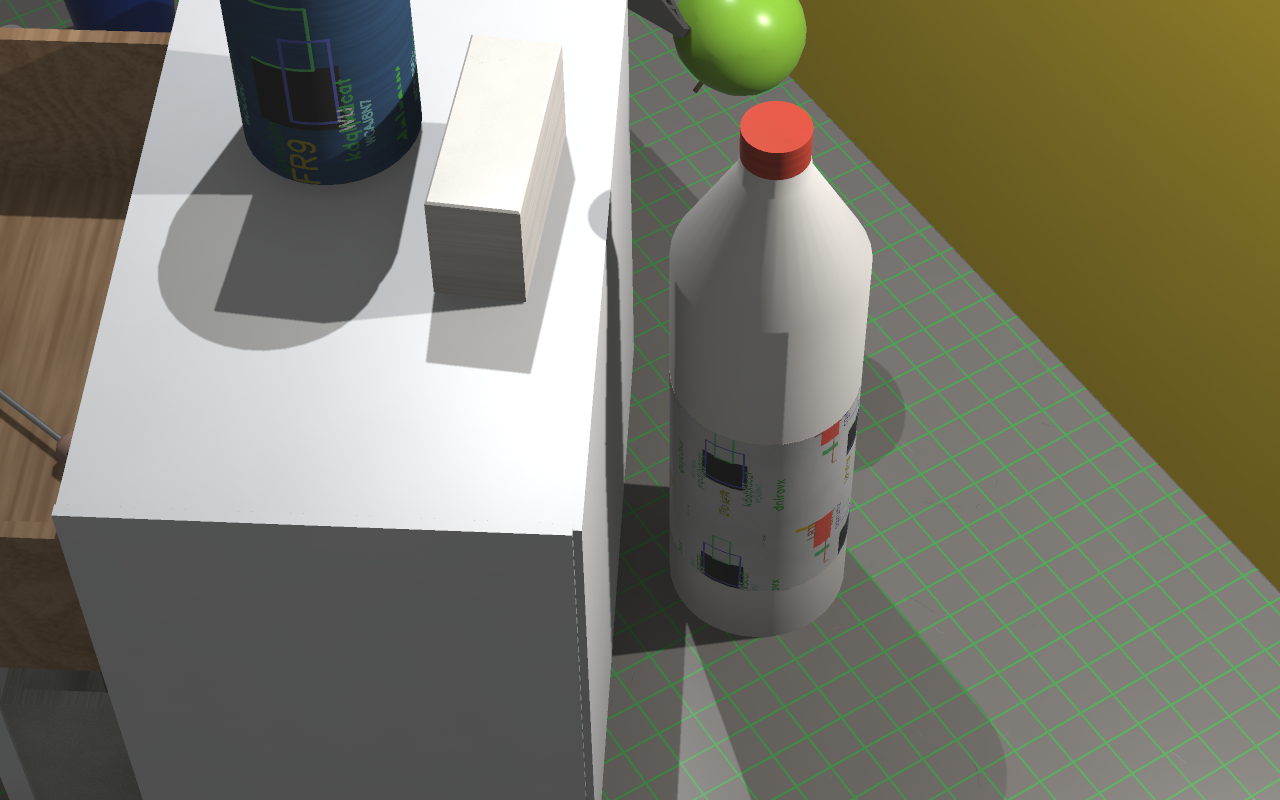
Q: Report the point-to-point distance between the bottle at 765,383 and the block at 496,168.
A: 0.161 meters.
Q: The block at 496,168 — depth?
A: 1.025 meters.
Q: How far is the bottle at 765,383 from me, looking through this camera?
A: 1.103 meters.
Q: Depth to the spot at 451,563, please.
A: 0.997 meters.
Q: Measured from the camera, is the spot at 1051,391 farther than the spot at 269,611? Reply YES or NO.
A: YES.
Q: Check if the spot at 927,643 is closer to camera than the spot at 278,445. Reply YES or NO.
A: NO.
Q: Tell me how far into the scene the spot at 869,795 sits, measured from the camera.
A: 1.202 meters.
